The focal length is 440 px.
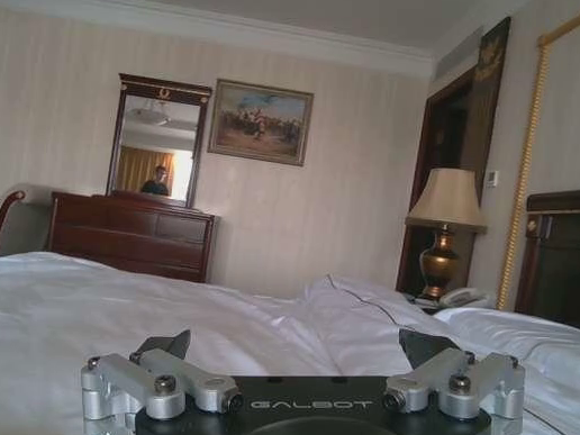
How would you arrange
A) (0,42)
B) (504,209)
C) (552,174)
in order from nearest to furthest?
(552,174), (504,209), (0,42)

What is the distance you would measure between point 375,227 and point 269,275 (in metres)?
0.98

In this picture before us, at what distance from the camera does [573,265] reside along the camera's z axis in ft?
5.56

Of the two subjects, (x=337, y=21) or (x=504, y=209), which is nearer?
(x=504, y=209)

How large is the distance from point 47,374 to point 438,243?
2175mm

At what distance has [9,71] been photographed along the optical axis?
137.58 inches

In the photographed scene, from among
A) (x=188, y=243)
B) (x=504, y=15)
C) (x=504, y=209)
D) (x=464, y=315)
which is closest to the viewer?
(x=464, y=315)

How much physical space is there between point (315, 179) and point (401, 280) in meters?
1.10

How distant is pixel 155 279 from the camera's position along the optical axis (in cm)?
151.6

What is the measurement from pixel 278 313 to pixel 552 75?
5.775 feet

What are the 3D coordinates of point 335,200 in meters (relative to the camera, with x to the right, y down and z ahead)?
(0.376, -0.136, 3.707)

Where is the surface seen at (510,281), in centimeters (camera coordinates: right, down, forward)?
(106.6, 31.2, 214.5)

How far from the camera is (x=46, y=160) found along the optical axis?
3511 millimetres

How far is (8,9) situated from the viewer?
3.50 meters

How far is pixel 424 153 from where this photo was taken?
143.87 inches

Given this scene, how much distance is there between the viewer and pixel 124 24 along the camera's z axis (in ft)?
11.73

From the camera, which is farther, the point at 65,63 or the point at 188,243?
the point at 65,63

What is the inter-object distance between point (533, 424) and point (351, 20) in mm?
3404

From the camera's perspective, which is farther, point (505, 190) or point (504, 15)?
point (504, 15)

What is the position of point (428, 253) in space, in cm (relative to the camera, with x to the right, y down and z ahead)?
(76.5, 20.2, 245.4)

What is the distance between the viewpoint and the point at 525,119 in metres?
2.27

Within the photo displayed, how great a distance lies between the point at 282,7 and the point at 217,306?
9.095ft

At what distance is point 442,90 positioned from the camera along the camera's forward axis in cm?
344.2
